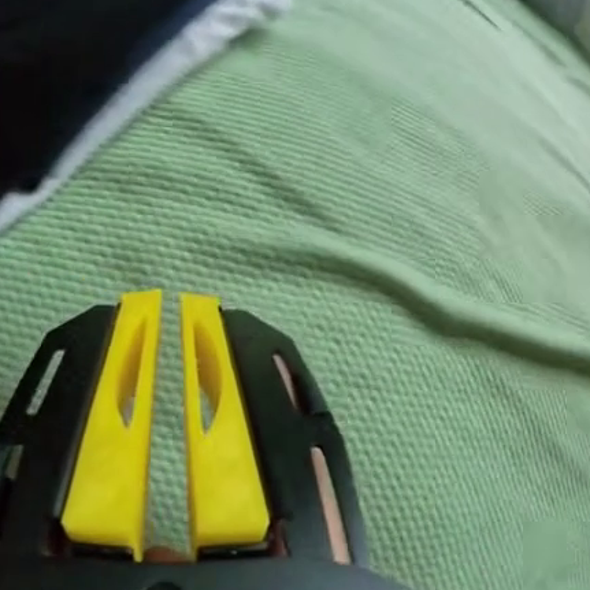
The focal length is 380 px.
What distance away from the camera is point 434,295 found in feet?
0.824

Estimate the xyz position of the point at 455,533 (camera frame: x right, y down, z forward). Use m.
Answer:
(0.109, 0.141, 0.207)

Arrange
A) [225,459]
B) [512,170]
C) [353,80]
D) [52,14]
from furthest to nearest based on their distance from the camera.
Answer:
[512,170]
[353,80]
[52,14]
[225,459]

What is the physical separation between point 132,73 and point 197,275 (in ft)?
0.422

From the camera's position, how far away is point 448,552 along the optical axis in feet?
0.658

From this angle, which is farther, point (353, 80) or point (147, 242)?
point (353, 80)

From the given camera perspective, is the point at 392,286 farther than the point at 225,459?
Yes

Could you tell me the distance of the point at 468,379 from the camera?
24.7 centimetres

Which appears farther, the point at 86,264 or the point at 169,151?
the point at 169,151

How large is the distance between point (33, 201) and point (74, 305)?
0.068m

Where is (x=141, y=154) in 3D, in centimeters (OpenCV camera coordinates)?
(-8.9, -8.7, 21.1)

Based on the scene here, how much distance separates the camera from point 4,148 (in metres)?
0.159

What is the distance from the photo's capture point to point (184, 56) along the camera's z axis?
21.4 centimetres

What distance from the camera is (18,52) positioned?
0.156m

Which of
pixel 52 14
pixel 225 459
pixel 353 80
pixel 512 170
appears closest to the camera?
pixel 225 459

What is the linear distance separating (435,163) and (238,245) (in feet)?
0.597

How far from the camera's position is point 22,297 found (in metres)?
0.165

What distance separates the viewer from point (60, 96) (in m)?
0.169

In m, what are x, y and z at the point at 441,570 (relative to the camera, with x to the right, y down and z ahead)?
(0.101, 0.160, 0.195)

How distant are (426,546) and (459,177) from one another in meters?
0.263

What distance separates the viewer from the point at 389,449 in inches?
8.22

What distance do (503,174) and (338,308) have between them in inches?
9.18

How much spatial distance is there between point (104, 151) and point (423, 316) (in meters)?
0.224
